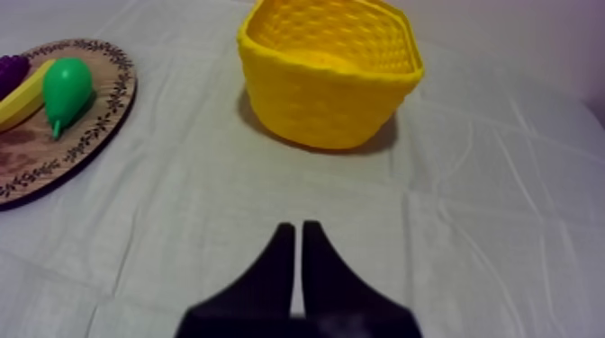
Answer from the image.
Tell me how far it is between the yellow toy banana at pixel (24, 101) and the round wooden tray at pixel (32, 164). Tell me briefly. Close to 9.4 centimeters.
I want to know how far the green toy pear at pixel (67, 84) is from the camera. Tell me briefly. Somewhere near 30.0 centimeters.
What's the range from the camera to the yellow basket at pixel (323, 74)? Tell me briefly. 28.1 centimeters.
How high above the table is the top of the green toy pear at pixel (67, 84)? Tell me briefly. It reaches 5.7 centimeters.
